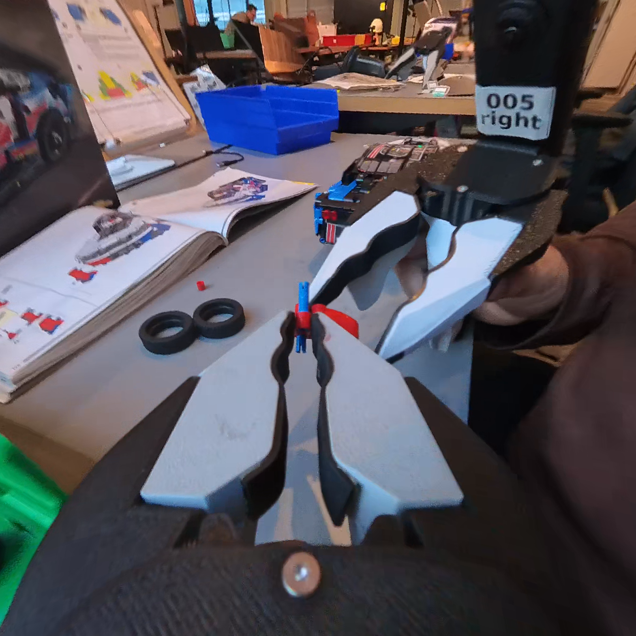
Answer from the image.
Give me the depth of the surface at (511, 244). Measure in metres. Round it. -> 0.16 metres.
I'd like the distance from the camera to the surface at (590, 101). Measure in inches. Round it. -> 149 inches.
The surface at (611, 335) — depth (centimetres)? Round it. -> 20 centimetres.
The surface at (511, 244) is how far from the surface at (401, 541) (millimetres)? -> 149 millimetres.
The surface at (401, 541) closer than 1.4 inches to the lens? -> No.
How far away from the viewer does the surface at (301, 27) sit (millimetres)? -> 3756 millimetres.
